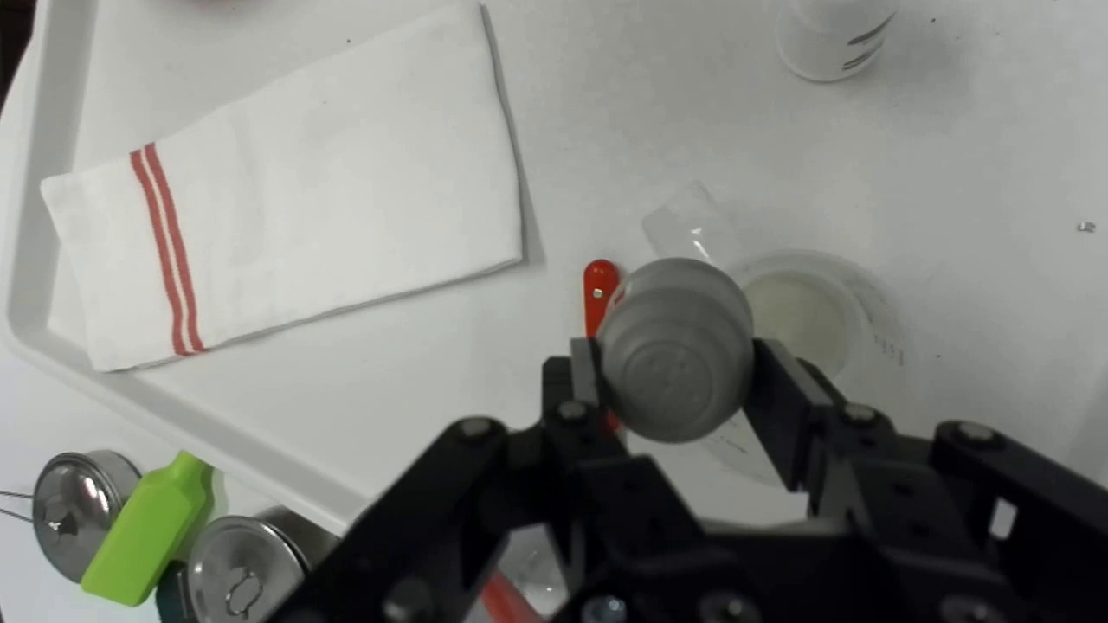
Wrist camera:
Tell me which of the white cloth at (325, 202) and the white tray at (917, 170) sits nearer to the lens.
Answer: The white tray is nearer the lens.
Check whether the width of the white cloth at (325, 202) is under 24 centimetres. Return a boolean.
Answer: True
